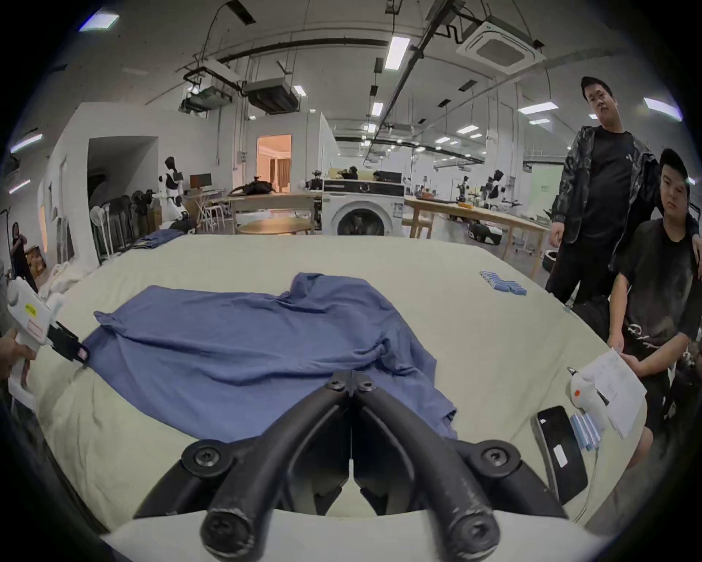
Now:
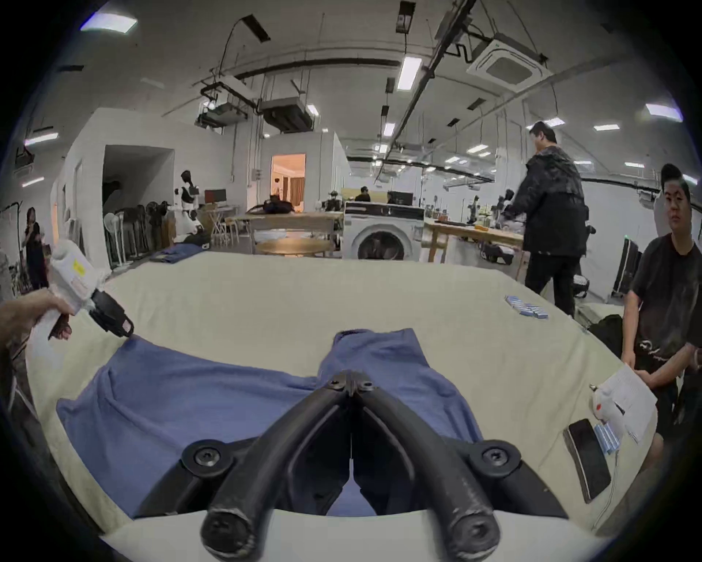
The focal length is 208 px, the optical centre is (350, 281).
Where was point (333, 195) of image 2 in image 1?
[317, 175]
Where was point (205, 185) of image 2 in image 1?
[190, 170]
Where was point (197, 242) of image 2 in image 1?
[183, 228]
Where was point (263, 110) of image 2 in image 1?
[247, 92]
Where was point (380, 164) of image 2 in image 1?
[369, 144]
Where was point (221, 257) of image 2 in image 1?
[201, 239]
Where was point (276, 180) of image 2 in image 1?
[263, 162]
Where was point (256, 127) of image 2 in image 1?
[241, 109]
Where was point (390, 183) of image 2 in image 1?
[379, 163]
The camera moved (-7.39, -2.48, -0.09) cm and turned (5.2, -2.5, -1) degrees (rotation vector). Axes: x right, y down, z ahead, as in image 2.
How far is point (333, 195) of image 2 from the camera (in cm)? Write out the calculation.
In image 1: (317, 175)
Lens distortion: too large to triangulate
Depth: about 276.7 cm
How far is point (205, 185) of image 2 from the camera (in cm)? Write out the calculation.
In image 1: (190, 170)
Lens distortion: too large to triangulate
Depth: about 419.5 cm
